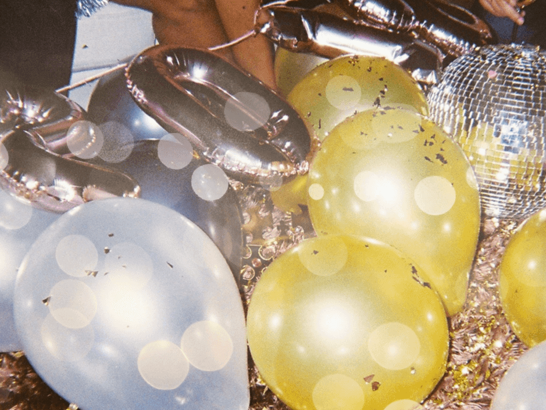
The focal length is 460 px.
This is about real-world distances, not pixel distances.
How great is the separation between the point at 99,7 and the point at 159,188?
27.2 inches

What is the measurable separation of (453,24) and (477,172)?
0.44 m

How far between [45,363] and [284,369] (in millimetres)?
362

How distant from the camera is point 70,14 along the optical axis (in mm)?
1185

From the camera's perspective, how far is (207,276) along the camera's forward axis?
71cm

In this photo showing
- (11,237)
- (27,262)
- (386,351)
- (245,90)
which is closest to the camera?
(386,351)

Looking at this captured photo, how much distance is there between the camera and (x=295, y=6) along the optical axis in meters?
1.29

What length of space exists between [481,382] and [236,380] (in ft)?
1.51

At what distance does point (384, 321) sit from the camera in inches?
24.1

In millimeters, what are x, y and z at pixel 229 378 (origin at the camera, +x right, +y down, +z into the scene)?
(-66, 268, 688)

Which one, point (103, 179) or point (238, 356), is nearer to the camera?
point (238, 356)

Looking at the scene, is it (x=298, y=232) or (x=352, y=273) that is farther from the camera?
(x=298, y=232)

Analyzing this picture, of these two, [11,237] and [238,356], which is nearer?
[238,356]

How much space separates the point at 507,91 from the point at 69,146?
0.91m

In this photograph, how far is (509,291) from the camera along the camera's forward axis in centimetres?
81

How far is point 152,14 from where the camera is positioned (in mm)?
1649

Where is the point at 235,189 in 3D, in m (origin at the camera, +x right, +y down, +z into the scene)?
(-0.09, -0.03, 1.13)

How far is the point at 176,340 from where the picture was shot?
65 centimetres

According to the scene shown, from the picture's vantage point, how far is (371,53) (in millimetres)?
1229

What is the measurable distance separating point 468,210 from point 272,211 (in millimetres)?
547

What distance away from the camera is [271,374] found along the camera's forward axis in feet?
2.22

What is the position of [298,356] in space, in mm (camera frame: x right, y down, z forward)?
(37, 215, 627)

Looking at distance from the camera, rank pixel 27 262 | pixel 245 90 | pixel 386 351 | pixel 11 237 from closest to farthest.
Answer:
pixel 386 351
pixel 27 262
pixel 11 237
pixel 245 90
